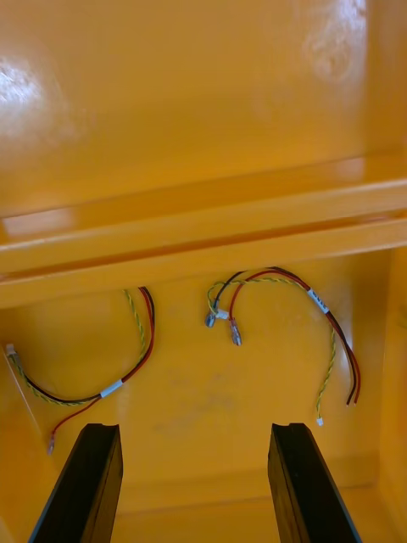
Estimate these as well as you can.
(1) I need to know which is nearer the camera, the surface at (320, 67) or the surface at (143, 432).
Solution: The surface at (320, 67).
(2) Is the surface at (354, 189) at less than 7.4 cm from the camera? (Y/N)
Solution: N.
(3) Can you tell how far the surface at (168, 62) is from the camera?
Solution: ~19 cm.
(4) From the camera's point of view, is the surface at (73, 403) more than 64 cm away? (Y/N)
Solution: N.
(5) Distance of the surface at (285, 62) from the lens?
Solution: ~19 cm.
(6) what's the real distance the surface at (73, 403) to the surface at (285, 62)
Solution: ~29 cm.
